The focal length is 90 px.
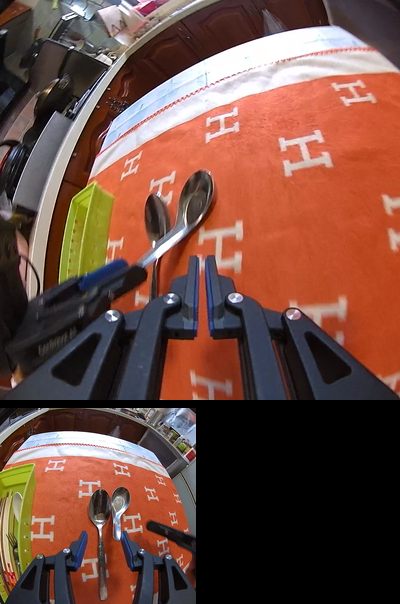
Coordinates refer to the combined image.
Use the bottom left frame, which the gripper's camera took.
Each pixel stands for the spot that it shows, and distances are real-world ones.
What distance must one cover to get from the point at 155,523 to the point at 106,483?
0.438 feet

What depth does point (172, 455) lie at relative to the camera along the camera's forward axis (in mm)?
506

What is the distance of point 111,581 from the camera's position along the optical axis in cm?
12.2

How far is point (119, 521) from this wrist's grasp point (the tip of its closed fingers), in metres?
0.04

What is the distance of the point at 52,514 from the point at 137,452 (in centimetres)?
39.4

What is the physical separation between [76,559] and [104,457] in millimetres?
260

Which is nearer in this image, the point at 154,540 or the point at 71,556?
the point at 71,556

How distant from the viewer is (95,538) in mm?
151

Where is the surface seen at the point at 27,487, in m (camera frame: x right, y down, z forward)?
(-0.112, -0.031, 0.114)

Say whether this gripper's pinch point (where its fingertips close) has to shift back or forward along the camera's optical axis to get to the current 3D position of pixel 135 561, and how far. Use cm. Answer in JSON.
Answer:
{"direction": "back", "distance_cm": 6.4}

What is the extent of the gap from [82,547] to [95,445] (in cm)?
30.1

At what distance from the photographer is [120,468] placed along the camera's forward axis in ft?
0.79

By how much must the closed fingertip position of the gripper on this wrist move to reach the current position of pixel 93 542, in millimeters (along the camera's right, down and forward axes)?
(-14, 21, 19)

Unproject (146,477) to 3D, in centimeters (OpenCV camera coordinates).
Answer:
(15.4, -9.5, 26.0)

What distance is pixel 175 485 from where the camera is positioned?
549 mm

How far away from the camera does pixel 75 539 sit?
14.2 centimetres

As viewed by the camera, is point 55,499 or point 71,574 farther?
point 55,499

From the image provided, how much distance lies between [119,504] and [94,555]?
10.8cm

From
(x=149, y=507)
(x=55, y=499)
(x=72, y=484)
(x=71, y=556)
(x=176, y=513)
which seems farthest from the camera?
(x=176, y=513)

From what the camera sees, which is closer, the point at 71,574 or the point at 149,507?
the point at 71,574

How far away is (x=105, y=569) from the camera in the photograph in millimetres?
128

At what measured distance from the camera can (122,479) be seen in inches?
8.84

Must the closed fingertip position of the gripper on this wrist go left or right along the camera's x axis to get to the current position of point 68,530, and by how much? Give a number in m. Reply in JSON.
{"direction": "left", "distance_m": 0.057}

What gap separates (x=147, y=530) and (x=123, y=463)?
0.677ft

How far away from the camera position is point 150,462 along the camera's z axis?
0.32 meters

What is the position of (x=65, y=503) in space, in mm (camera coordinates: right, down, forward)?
(-60, -4, 164)

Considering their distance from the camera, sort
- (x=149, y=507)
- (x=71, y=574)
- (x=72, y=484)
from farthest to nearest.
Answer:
1. (x=149, y=507)
2. (x=72, y=484)
3. (x=71, y=574)
